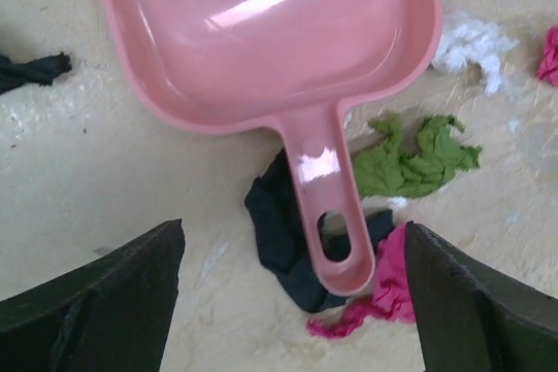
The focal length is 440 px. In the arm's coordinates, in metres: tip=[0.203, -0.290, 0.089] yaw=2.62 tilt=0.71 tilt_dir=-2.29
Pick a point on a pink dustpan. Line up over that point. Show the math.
Pink dustpan: at (272, 2)
Going straight down, the gripper lands at: (277, 190)
Offset right in the image: about 0.000 m
Offset up in the image: about 0.089 m
Image right, in the arm's axes = (cos(yaw), sin(yaw)) = (cos(2.62), sin(2.62)) = (-0.867, 0.498)
Image up, in the arm's axes = (-sin(yaw), cos(yaw)) = (-0.498, -0.867)
Move = offset right * image right + offset up * image up = 0.000 * (-0.867, 0.498) + 0.089 * (-0.498, -0.867) = (-0.044, -0.077) m
New position = tip + move = (0.203, -0.290) + (-0.044, -0.077) = (0.159, -0.367) m
Length of the move = sqrt((-0.044)^2 + (-0.077)^2) = 0.089 m
Lined up already (within 0.02 m)? 0.089 >= 0.02, so no
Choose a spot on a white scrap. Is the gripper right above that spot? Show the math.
White scrap: at (472, 43)
Going straight down, the gripper lands at: (277, 190)
Offset right in the image: about 0.098 m
Offset up in the image: about 0.071 m
Image right, in the arm's axes = (cos(yaw), sin(yaw)) = (cos(2.62), sin(2.62)) = (-0.867, 0.498)
Image up, in the arm's axes = (-sin(yaw), cos(yaw)) = (-0.498, -0.867)
Move = offset right * image right + offset up * image up = 0.098 * (-0.867, 0.498) + 0.071 * (-0.498, -0.867) = (-0.120, -0.013) m
New position = tip + move = (0.203, -0.290) + (-0.120, -0.013) = (0.083, -0.303) m
Length of the move = sqrt((-0.120)^2 + (-0.013)^2) = 0.121 m
Lined up (within 0.02 m)? 0.121 >= 0.02, so no
